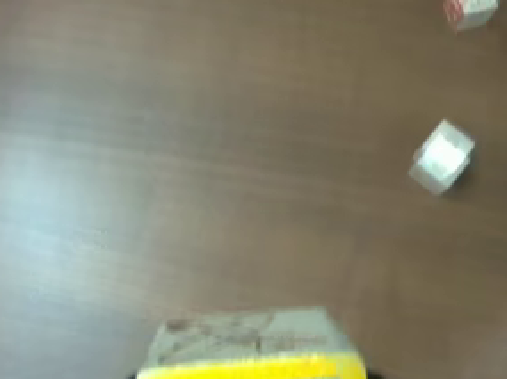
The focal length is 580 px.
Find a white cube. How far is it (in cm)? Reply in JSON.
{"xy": [442, 157], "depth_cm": 42.8}
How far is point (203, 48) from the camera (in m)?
0.476
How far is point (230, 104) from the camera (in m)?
0.467
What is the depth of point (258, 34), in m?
0.479
